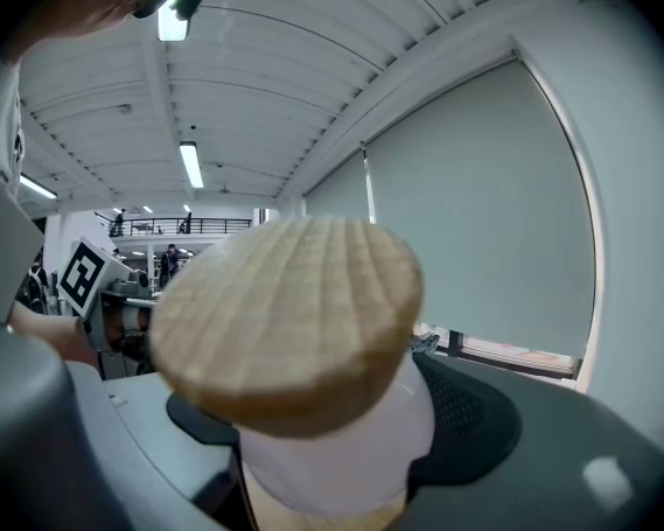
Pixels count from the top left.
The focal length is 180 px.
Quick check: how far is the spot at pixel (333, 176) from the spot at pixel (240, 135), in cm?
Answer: Approximately 142.9 cm.
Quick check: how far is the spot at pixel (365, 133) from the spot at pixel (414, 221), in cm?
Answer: Approximately 121.5 cm.
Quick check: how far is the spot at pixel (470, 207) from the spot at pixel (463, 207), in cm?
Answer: Approximately 5.1 cm.
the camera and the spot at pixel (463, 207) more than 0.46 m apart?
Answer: yes
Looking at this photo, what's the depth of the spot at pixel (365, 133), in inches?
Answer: Looks like 67.7 in.
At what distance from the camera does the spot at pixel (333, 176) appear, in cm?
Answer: Depth: 246.4 cm.
